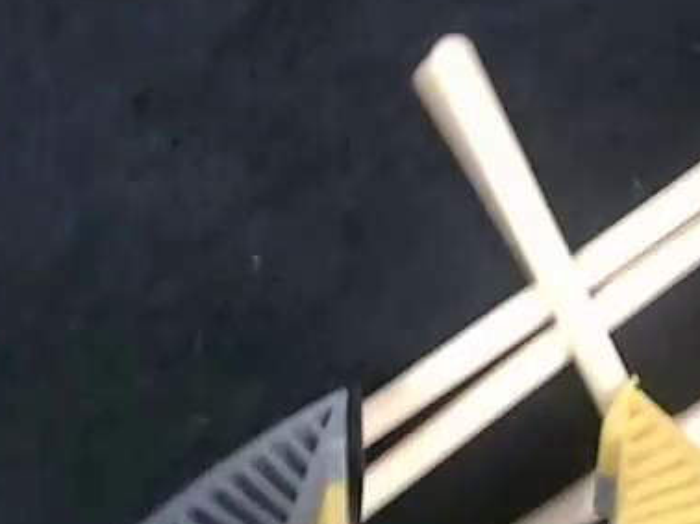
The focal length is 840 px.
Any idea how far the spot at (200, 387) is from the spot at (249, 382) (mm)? ~7 millimetres
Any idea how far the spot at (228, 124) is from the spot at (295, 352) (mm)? ~33 millimetres
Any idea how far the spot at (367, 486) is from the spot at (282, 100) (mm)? ~59 millimetres
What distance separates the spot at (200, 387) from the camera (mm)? ~122 millimetres
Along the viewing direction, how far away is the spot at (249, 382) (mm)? ~121 millimetres
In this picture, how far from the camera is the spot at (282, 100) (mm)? ~109 millimetres
